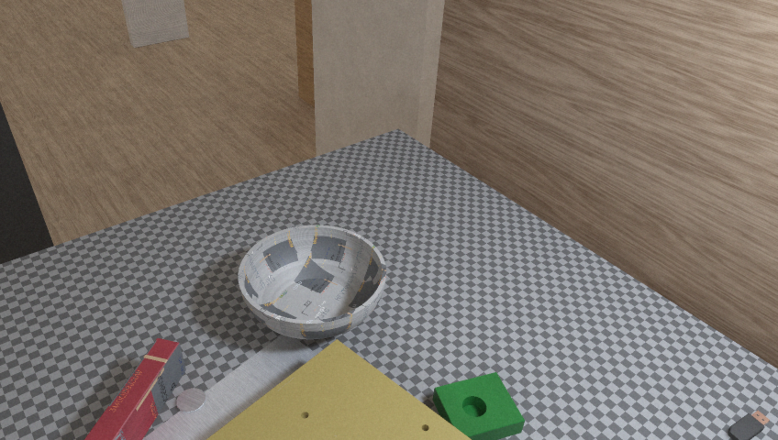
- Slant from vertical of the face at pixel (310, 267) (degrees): 49°
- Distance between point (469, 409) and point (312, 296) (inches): 8.1 in
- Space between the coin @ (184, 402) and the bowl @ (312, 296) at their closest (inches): 3.1 in
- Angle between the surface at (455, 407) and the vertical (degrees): 90°
